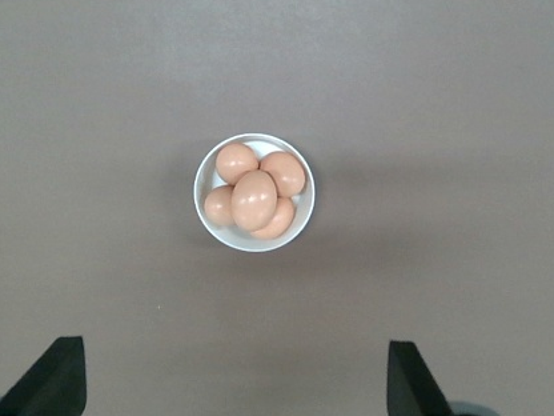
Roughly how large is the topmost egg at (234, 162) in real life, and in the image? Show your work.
Actual span ≈ 4.0 cm
Edge pixels: (218, 173), (252, 150)
Apparent span = sqrt((252 - 218)^2 + (173 - 150)^2) = 41 px
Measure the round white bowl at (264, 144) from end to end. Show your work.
Actual span ≈ 12.0 cm
Edge pixels: (195, 192), (314, 192)
Apparent span = 314 - 195 = 119 px
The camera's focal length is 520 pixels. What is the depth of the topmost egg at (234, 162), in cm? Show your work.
Depth = focal length * actual span / apparent span = 520 * 4.0 / 41 = 50.7 cm
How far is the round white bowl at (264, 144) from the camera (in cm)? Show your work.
Depth = focal length * actual span / apparent span = 520 * 12.0 / 119 = 52.4 cm
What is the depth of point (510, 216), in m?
0.554
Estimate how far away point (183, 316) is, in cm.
58.3
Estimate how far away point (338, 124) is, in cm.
54.3
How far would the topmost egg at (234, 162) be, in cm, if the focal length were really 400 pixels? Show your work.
Depth = focal length * actual span / apparent span = 400 * 4.0 / 41 = 39.0 cm
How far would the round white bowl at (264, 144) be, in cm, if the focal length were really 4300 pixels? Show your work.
Depth = focal length * actual span / apparent span = 4300 * 12.0 / 119 = 433.6 cm
